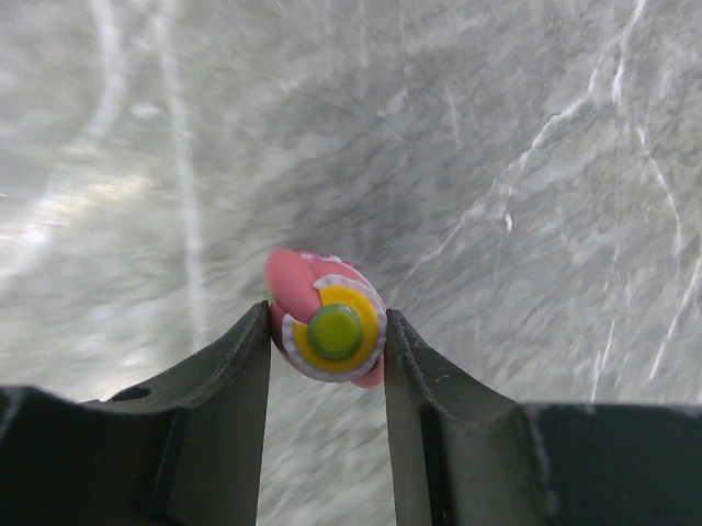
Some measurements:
Camera distance of the surface at (305, 104)? [inches] 7.3 in
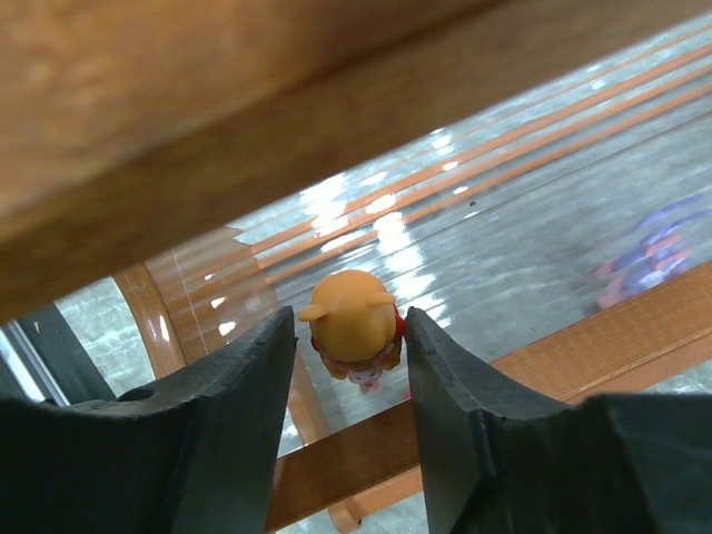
Camera distance of the surface at (188, 330)? [inches] 5.8 in
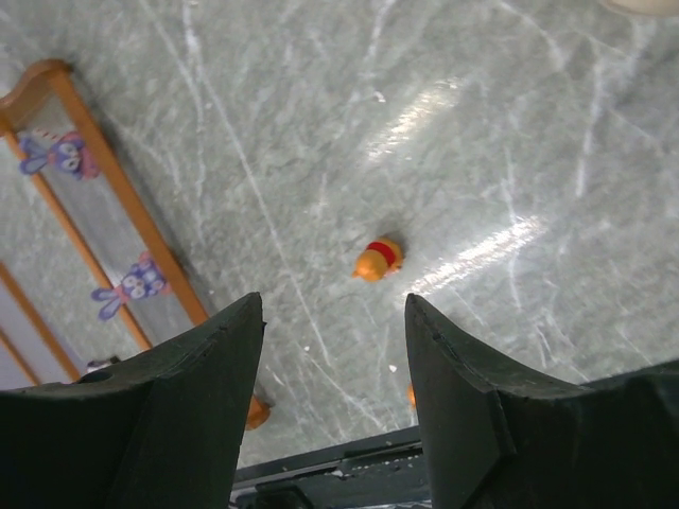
Camera distance of the surface at (628, 210)? [inches] 10.5 in
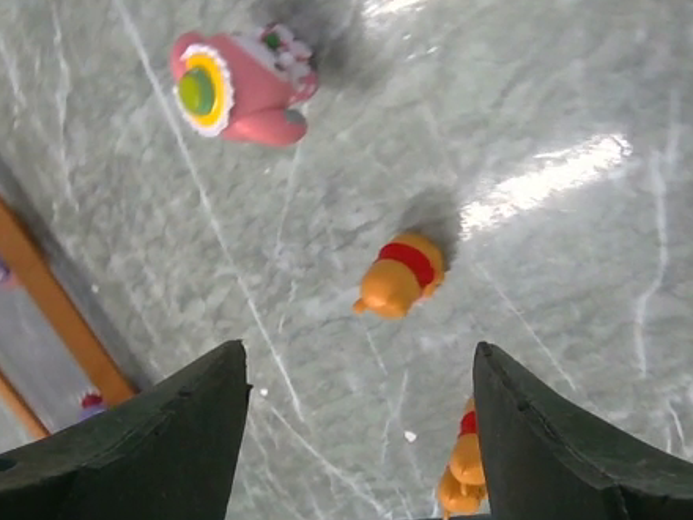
Camera distance of the surface at (440, 404)? [inches] 13.7 in
